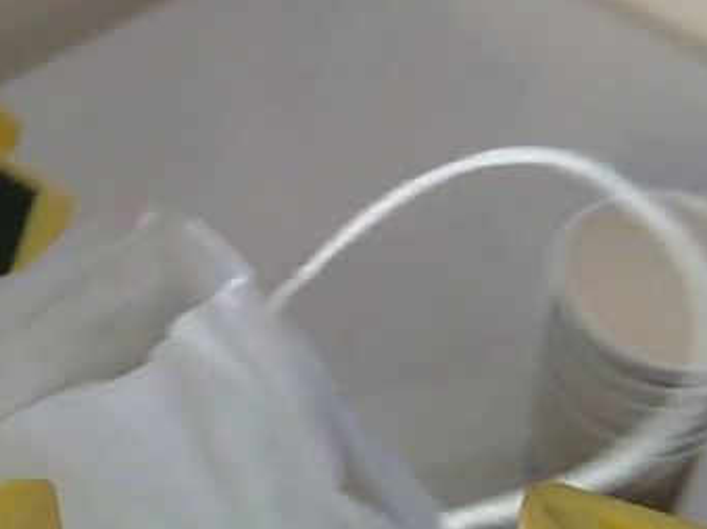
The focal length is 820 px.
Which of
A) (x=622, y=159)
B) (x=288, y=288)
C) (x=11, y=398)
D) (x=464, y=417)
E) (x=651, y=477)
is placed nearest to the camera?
(x=11, y=398)

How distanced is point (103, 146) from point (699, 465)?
1.598ft

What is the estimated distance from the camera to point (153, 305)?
0.272m

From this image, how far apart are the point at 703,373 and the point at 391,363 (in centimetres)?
24.5

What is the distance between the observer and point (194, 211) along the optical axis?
2.016ft

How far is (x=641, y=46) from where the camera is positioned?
0.714m

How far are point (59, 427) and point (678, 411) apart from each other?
0.765 feet

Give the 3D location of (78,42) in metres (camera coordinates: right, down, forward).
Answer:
(-0.264, -0.213, 0.756)

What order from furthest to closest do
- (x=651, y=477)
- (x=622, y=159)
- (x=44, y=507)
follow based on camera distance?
(x=622, y=159)
(x=651, y=477)
(x=44, y=507)

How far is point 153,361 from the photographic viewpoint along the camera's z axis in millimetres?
271

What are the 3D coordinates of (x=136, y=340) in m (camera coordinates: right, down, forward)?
(-0.074, 0.026, 0.276)

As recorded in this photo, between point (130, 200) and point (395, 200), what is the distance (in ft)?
0.668

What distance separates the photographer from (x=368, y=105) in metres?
0.682

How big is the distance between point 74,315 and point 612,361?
0.199 meters

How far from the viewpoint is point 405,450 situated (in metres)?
0.494

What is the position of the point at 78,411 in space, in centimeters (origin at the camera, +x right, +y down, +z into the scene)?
(-9.3, 5.0, 27.2)

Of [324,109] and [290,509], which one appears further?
[324,109]

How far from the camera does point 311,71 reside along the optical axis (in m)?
0.712

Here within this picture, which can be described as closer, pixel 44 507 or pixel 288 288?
pixel 44 507

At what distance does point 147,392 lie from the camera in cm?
27.1

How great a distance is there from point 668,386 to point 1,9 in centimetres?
66.7

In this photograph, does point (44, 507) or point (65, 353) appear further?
point (65, 353)

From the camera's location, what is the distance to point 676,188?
2.013 feet
